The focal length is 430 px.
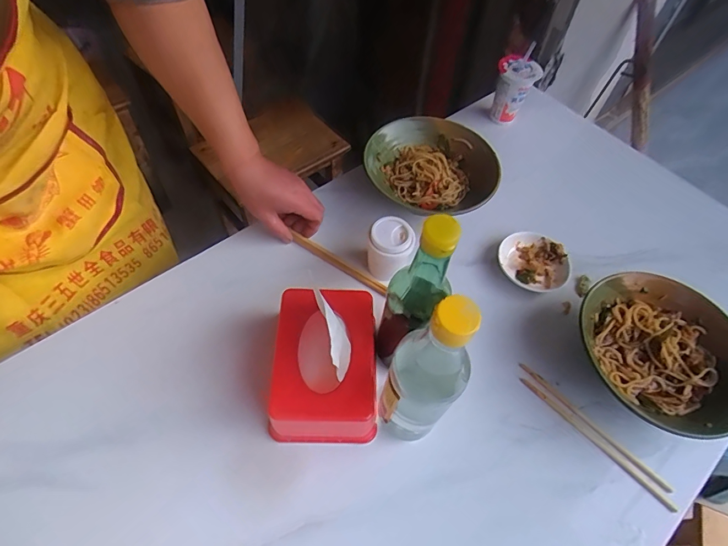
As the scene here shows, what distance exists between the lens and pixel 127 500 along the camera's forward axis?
426 mm

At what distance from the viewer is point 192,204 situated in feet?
4.790

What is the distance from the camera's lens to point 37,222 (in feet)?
1.766

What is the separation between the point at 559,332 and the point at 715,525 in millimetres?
444

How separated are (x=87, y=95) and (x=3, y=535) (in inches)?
19.24

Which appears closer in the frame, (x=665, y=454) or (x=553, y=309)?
(x=665, y=454)

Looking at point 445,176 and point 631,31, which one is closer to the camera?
point 445,176

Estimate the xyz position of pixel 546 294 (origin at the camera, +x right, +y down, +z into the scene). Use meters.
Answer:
(0.243, 0.029, 0.567)

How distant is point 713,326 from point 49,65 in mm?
812

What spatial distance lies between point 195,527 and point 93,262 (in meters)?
0.413

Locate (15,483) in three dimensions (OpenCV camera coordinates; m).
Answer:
(-0.353, 0.213, 0.431)

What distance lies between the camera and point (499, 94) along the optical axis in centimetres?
74.5

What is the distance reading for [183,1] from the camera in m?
0.446

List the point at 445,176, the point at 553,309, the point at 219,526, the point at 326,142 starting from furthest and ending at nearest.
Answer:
the point at 326,142 > the point at 445,176 > the point at 553,309 > the point at 219,526

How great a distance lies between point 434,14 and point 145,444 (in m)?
1.161

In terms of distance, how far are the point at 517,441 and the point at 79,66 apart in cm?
68.3

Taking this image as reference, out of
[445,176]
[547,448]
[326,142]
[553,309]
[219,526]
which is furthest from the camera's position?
[326,142]

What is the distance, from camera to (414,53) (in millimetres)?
1231

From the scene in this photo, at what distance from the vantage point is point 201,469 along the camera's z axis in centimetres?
44.4

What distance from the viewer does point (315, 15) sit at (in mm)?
1083

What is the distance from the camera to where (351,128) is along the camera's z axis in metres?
1.446

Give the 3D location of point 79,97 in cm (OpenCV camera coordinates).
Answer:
(-35.2, -21.8, 52.7)
